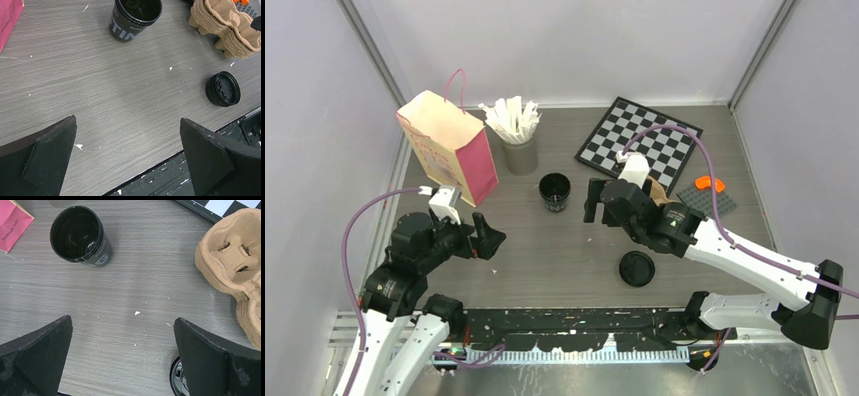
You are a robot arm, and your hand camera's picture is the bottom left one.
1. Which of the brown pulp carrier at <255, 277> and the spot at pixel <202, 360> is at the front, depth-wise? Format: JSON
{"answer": "spot at pixel <202, 360>"}
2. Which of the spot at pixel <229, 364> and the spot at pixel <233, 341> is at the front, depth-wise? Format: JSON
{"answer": "spot at pixel <229, 364>"}
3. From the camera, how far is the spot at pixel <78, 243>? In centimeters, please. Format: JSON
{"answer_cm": 32.5}
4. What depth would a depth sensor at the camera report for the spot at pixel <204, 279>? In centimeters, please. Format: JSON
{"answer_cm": 33.3}
